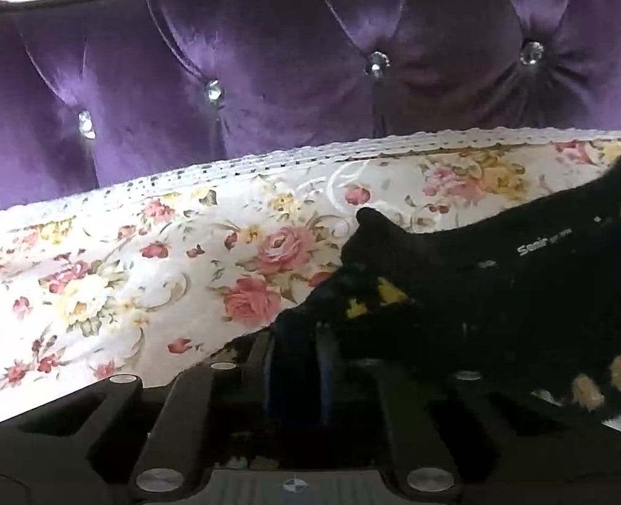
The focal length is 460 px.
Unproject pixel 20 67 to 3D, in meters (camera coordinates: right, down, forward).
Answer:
(-0.204, -0.131, 0.258)

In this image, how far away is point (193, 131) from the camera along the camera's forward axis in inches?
10.86

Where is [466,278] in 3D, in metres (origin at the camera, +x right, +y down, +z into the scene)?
(0.049, 0.008, 0.139)

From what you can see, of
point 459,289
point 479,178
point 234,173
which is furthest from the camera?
point 234,173

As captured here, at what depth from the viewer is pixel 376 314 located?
0.13 meters

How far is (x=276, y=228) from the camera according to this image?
0.19m

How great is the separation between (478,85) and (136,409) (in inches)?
9.34

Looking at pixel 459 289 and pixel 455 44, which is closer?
pixel 459 289

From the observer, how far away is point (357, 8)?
0.23m

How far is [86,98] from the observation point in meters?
0.27

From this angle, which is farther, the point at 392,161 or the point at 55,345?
the point at 392,161

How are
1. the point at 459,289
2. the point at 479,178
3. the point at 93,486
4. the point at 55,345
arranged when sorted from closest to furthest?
the point at 93,486 → the point at 459,289 → the point at 55,345 → the point at 479,178

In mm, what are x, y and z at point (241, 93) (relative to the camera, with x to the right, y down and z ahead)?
(-41, -96, 263)

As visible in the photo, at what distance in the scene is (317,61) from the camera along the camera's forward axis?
24.7cm

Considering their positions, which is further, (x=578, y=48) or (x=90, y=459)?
(x=578, y=48)

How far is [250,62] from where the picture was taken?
0.832ft

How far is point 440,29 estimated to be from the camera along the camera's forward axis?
225mm

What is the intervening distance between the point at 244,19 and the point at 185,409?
232mm

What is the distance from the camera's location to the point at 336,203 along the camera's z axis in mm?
198

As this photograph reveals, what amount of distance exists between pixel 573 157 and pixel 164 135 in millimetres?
242

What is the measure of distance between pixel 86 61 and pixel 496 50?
257 millimetres

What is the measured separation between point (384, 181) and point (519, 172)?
6.6cm

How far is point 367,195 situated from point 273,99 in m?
0.10
